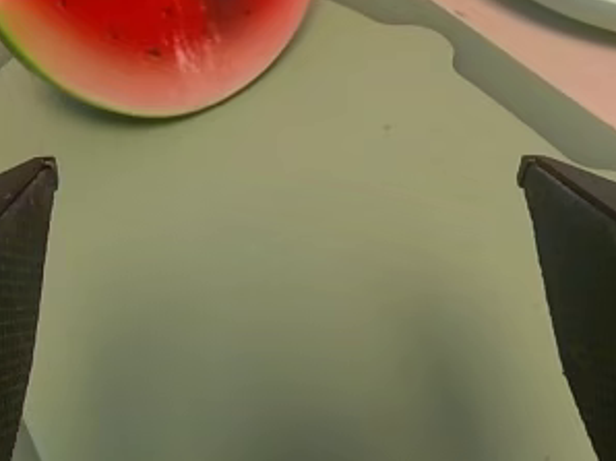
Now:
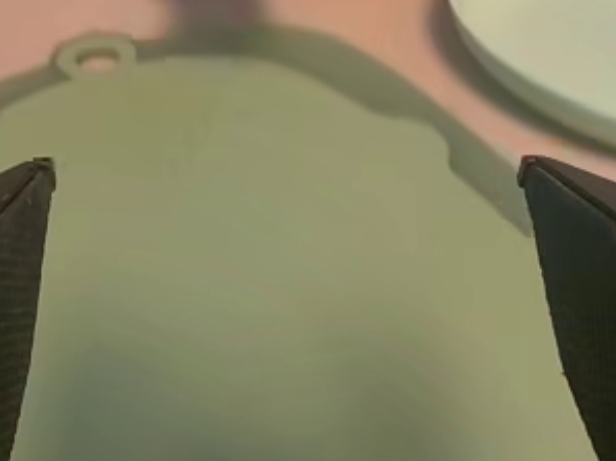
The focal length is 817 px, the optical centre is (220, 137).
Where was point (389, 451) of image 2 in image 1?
[396, 342]
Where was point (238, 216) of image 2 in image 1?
[247, 135]
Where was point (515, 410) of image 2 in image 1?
[520, 297]
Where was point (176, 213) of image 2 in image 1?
[187, 138]
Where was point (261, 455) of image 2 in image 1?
[273, 353]
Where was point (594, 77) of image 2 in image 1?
out of view
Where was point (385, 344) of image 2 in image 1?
[392, 244]
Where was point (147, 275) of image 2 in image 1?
[161, 198]
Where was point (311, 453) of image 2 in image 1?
[320, 349]
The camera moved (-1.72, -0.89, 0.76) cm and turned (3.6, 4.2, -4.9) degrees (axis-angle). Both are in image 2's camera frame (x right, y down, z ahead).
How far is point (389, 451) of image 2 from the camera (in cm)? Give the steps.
Match in image 1: (396, 342)
Lens distortion: small
Corrected for the turn = (396, 342) rotated by (-3.6, -4.2, 4.9) degrees = (317, 407)
Shift in x = 317 - 389 = -72 px
Pixels from centre = 317 - 220 = 97 px
Depth = (focal length * move right - pixels from centre * move ahead) / shift = (817 * (-1.72) - 97 * 0.76) / (-72) = (-1405.24 - 73.72) / (-72) = -1478.96 / (-72) = 20.5 cm
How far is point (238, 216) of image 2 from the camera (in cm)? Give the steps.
Match in image 1: (247, 135)
Lens distortion: small
Corrected for the turn = (247, 135) rotated by (-3.6, -4.2, 4.9) degrees = (185, 186)
Shift in x = 185 - 238 = -53 px
Pixels from centre = 185 - 220 = -35 px
Depth = (focal length * move right - pixels from centre * move ahead) / shift = (817 * (-1.72) - (-35) * 0.76) / (-53) = (-1405.24 - (-26.6)) / (-53) = -1378.64 / (-53) = 26.0 cm
